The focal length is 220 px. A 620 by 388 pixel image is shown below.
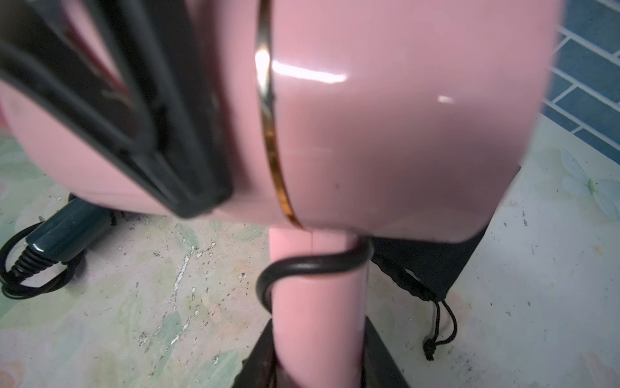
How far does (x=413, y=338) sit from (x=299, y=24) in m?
0.269

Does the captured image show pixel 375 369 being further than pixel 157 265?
No

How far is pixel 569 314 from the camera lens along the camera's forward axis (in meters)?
0.259

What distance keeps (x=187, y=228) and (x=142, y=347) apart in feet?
0.344

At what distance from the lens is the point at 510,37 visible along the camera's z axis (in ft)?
0.138

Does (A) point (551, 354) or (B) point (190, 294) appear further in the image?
(A) point (551, 354)

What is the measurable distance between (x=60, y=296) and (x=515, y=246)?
508 mm

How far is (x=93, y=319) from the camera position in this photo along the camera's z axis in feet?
0.653

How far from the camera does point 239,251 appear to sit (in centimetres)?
23.7

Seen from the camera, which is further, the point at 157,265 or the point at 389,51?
the point at 157,265

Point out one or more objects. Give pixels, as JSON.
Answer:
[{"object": "black cord", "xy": [312, 265]}]

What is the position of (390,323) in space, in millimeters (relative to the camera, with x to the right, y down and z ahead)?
(82, 120, 228)

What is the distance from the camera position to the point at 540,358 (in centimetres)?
23.5

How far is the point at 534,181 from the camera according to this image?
33.2 centimetres

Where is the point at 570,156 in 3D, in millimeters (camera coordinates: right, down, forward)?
(432, -70, 364)

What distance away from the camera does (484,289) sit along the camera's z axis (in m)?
0.257

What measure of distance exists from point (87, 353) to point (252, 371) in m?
0.230

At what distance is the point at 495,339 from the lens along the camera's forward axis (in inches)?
9.33
